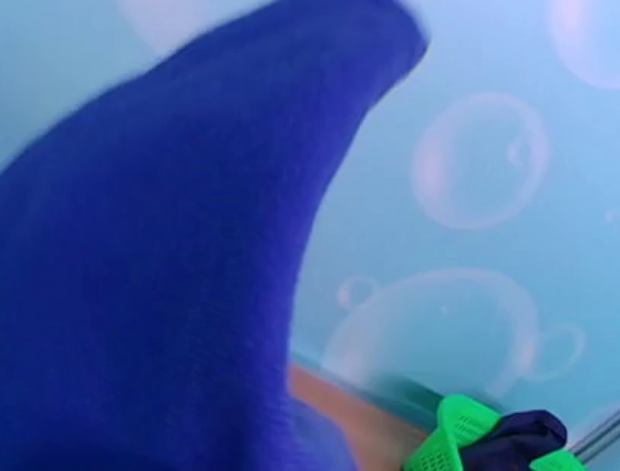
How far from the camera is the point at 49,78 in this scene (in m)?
0.56

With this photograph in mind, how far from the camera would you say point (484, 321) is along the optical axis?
77.5cm

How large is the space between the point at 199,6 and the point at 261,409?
0.51 meters

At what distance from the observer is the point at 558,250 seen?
72.4 cm

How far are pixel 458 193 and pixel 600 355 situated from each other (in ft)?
1.25

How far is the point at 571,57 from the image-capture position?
0.59 meters

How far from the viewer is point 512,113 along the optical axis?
0.62 m

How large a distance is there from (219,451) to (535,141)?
622 millimetres

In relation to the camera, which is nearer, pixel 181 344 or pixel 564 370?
pixel 181 344

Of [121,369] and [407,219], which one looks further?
[407,219]

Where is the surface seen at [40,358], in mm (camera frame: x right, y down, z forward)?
(-48, 23, 107)

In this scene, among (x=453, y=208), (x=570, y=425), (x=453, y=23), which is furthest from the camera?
(x=570, y=425)

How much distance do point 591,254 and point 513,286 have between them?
0.11 metres

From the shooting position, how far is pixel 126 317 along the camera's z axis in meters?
0.10

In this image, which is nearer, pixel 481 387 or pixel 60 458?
pixel 60 458

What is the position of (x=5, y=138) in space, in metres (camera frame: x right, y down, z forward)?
(-0.306, -0.096, 0.591)

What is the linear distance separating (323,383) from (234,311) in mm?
642

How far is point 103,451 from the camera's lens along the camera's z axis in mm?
97

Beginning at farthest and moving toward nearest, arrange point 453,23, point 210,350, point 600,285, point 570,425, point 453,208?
point 570,425, point 600,285, point 453,208, point 453,23, point 210,350

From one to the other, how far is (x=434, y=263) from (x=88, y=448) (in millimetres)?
645

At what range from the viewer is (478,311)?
0.77 metres

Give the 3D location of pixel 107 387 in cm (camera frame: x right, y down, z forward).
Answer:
(-3.3, 2.6, 10.1)

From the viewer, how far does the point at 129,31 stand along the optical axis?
547 millimetres
